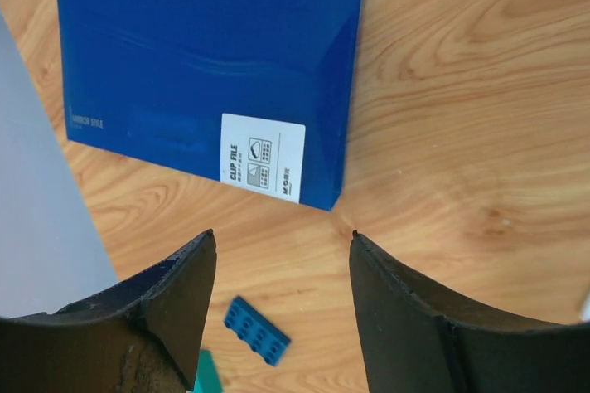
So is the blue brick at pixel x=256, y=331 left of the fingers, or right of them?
Left
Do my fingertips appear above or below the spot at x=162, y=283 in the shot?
Above
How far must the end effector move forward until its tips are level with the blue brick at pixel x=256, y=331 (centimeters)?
Around 2.6 centimeters
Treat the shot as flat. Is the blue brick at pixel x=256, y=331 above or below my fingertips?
Below
